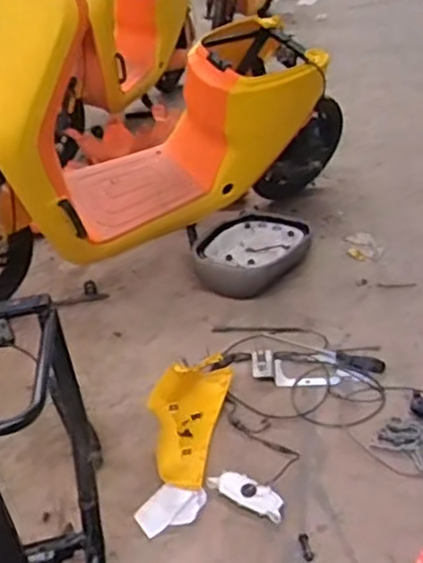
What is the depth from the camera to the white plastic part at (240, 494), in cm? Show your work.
Edge pixels: (208, 478), (282, 514)
True size parallel to the image plane ≈ 14.8 cm
Apparent size = √((282 − 208)² + (514 − 478)²) = 82 px
Focal length ≈ 660 px
Depth = focal length × true size ÷ apparent size = 660 × 14.8 ÷ 82 = 119.1 cm
